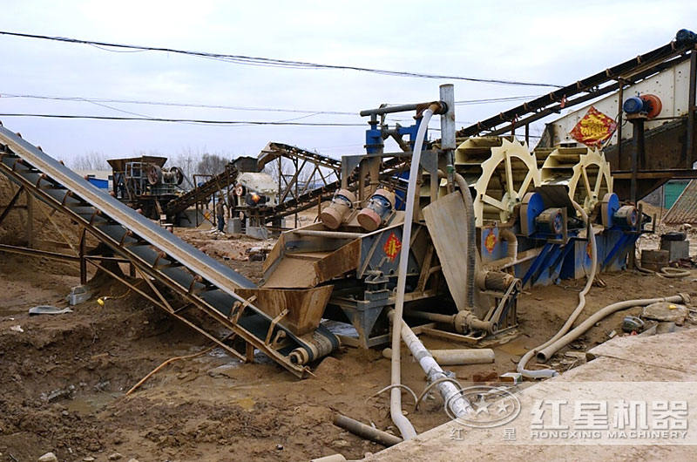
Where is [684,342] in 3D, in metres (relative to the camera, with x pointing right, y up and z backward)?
(2.40, -0.79, -4.26)

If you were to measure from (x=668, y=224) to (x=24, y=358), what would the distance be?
2484cm

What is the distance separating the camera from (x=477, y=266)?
6.82 meters

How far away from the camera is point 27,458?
12.8 feet

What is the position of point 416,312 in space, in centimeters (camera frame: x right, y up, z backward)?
(77, -93, -682)

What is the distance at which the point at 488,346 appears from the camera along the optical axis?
6.46 meters

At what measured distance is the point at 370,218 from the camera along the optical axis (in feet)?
20.0

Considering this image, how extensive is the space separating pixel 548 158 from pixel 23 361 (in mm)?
8392

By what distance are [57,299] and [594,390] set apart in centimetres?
705

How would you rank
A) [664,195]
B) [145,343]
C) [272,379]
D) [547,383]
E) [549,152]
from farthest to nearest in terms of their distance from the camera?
[664,195] → [549,152] → [145,343] → [272,379] → [547,383]

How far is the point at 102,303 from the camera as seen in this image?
7477mm

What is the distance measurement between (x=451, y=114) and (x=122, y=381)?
4336 millimetres

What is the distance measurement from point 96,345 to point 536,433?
5214 millimetres

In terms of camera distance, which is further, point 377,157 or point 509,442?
point 377,157

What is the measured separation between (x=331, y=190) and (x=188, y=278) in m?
14.4

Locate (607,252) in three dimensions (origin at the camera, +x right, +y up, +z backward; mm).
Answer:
(4611, -380, -10609)

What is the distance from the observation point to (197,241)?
55.9 feet

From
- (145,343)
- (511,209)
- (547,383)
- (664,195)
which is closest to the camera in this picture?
(547,383)

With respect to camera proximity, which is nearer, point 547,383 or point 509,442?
point 509,442

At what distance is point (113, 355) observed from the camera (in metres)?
6.29

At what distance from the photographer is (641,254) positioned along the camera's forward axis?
11.8 metres

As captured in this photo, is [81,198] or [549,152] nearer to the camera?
[81,198]

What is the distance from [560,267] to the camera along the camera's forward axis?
368 inches
